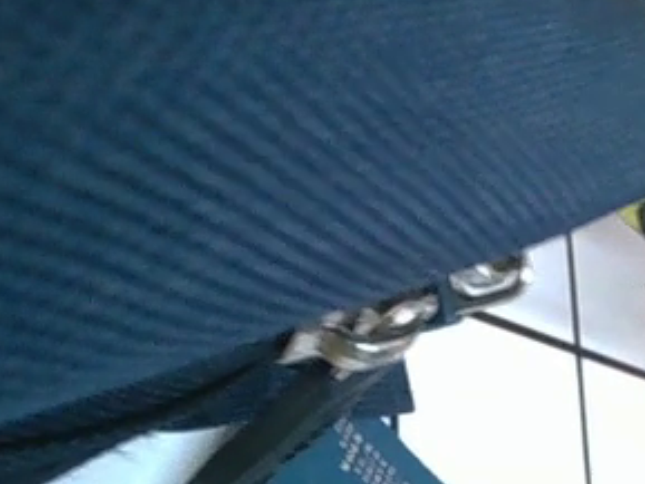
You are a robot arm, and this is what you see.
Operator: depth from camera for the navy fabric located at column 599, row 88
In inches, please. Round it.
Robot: 3
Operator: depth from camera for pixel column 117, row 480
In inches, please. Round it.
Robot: 7
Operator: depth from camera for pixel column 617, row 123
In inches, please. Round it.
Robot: 3
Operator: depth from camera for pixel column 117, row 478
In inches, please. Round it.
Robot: 7
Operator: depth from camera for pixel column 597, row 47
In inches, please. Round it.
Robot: 3
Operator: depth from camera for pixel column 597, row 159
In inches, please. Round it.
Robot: 3
